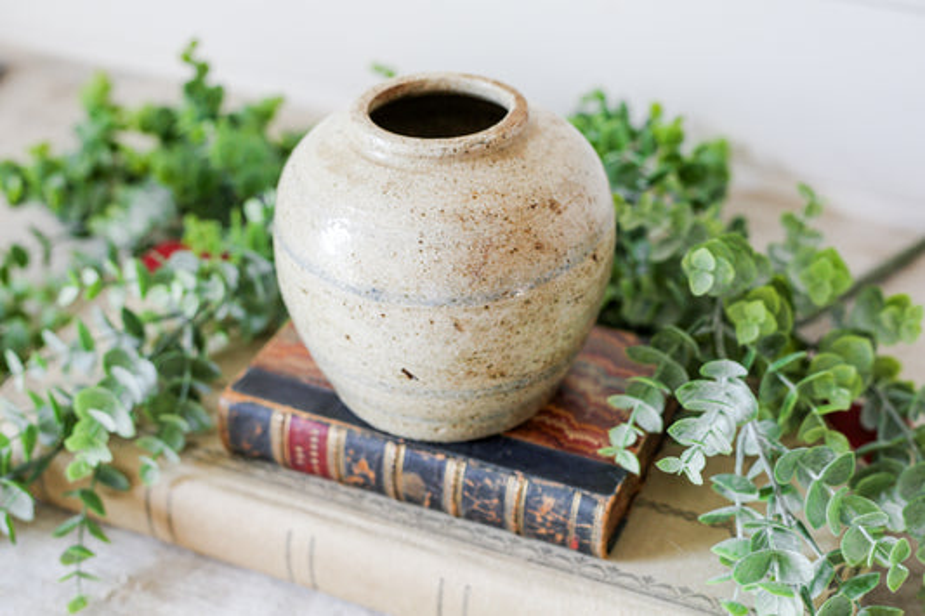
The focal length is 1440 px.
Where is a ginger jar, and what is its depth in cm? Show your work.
Location: (445, 254)
Edge pixels: (441, 73), (448, 438)
Span in the image = √((448 − 441)² + (438 − 73)²) = 365 px
Actual span ≈ 14.0 cm
Depth = focal length × actual span / span in the image = 1440 × 14.0 / 365 = 55.2 cm
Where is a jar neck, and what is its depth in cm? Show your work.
Location: (438, 117)
Edge pixels: (351, 122), (526, 111)
Span in the image = √((526 − 351)² + (122 − 111)²) = 175 px
Actual span ≈ 7.3 cm
Depth = focal length × actual span / span in the image = 1440 × 7.3 / 175 = 60.1 cm
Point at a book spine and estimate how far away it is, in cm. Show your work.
Location: (424, 476)
Edge pixels: (219, 420), (611, 528)
Span in the image = √((611 − 219)² + (528 − 420)²) = 407 px
Actual span ≈ 17.1 cm
Depth = focal length × actual span / span in the image = 1440 × 17.1 / 407 = 60.5 cm
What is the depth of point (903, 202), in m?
0.848
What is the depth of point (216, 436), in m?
0.654
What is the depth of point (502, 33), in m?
0.885
